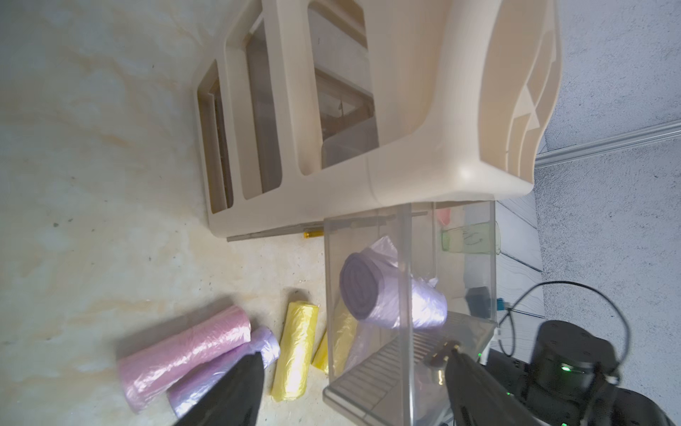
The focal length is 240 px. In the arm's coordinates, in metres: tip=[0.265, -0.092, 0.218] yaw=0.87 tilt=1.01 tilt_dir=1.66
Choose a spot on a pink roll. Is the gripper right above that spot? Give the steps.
Pink roll: pixel (152, 369)
Where the gripper would land: (190, 308)
Offset right in the picture ≈ -0.029 m
Offset up in the picture ≈ -0.037 m
Picture right, in the arm's axes = (cos(yaw), sin(yaw)) = (cos(0.87), sin(0.87)) = (0.645, 0.764)
Picture up, in the arm's axes = (-sin(yaw), cos(yaw)) = (-0.764, 0.645)
Move = offset right * picture right + offset up * picture up = -0.029 * (0.645, 0.764) + (-0.037) * (-0.764, 0.645) = (0.010, -0.046) m
Target = tip + move = (0.265, -0.092) + (0.010, -0.046) = (0.275, -0.138) m
Length of the move = sqrt(0.010^2 + (-0.046)^2) = 0.047 m
Lined up (within 0.02 m)? 0.047 >= 0.02, so no
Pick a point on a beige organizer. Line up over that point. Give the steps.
Beige organizer: pixel (377, 104)
Where the gripper would land: (190, 308)
Offset right in the picture ≈ 0.004 m
Offset up in the picture ≈ 0.101 m
Picture right, in the arm's axes = (cos(yaw), sin(yaw)) = (cos(0.87), sin(0.87)) = (0.645, 0.764)
Picture up, in the arm's axes = (-sin(yaw), cos(yaw)) = (-0.764, 0.645)
Move = offset right * picture right + offset up * picture up = 0.004 * (0.645, 0.764) + 0.101 * (-0.764, 0.645) = (-0.075, 0.068) m
Target = tip + move = (0.265, -0.092) + (-0.075, 0.068) = (0.190, -0.024) m
Length of the move = sqrt((-0.075)^2 + 0.068^2) = 0.101 m
Lined up already (within 0.02 m)? 0.101 >= 0.02, so no
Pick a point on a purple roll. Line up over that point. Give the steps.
Purple roll: pixel (188, 391)
Where the gripper would land: (190, 308)
Offset right in the picture ≈ -0.002 m
Offset up in the picture ≈ -0.061 m
Picture right, in the arm's axes = (cos(yaw), sin(yaw)) = (cos(0.87), sin(0.87)) = (0.645, 0.764)
Picture up, in the arm's axes = (-sin(yaw), cos(yaw)) = (-0.764, 0.645)
Move = offset right * picture right + offset up * picture up = -0.002 * (0.645, 0.764) + (-0.061) * (-0.764, 0.645) = (0.045, -0.041) m
Target = tip + move = (0.265, -0.092) + (0.045, -0.041) = (0.310, -0.133) m
Length of the move = sqrt(0.045^2 + (-0.041)^2) = 0.061 m
Lined up already (within 0.02 m)? 0.061 >= 0.02, so no
